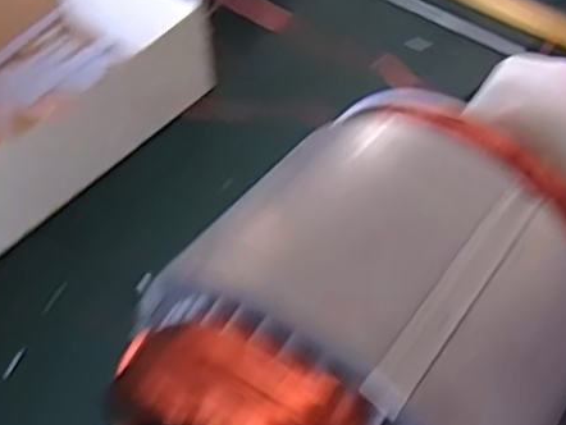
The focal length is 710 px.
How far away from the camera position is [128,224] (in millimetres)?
503

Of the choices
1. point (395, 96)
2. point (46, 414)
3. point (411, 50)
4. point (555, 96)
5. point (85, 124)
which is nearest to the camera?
point (395, 96)

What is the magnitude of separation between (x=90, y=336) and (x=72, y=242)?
65mm

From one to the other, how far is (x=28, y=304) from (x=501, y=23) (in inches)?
18.76

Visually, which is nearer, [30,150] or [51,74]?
[30,150]

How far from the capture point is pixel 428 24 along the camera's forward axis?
66.2 centimetres

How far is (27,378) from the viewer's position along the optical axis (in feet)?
1.47

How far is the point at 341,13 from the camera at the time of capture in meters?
0.69

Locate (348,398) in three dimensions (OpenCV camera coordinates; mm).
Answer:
(19, 54, 209)

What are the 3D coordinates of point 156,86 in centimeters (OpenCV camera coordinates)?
(-9.8, -9.8, 55.3)

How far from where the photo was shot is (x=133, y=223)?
1.653ft

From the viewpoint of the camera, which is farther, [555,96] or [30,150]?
[30,150]

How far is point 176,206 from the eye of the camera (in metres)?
0.52

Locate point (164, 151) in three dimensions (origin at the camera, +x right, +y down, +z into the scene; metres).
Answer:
(-0.089, -0.046, 0.533)

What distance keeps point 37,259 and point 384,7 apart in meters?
0.40

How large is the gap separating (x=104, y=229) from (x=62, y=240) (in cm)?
2.9

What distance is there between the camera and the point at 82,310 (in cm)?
47.7

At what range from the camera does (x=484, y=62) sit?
63.3cm

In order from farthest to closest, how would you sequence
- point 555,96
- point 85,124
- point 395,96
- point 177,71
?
point 177,71
point 85,124
point 555,96
point 395,96

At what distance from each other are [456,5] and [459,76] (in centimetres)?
8.8

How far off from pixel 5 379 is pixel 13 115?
0.713 feet

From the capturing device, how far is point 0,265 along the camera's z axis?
0.47 metres

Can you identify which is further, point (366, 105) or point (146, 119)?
point (146, 119)
